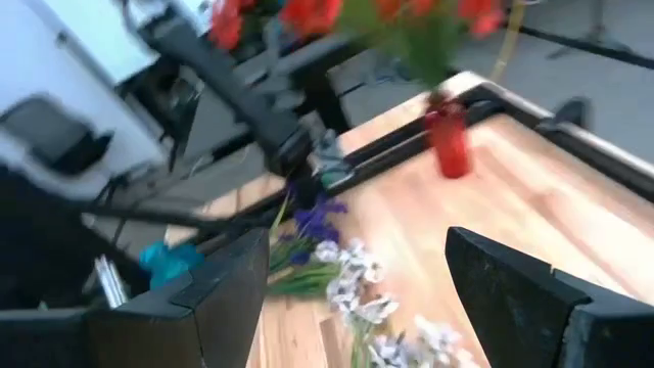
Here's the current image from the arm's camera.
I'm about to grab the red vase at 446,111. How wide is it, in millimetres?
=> I'd estimate 50 millimetres.
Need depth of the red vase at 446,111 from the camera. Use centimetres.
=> Approximately 45.0 centimetres.
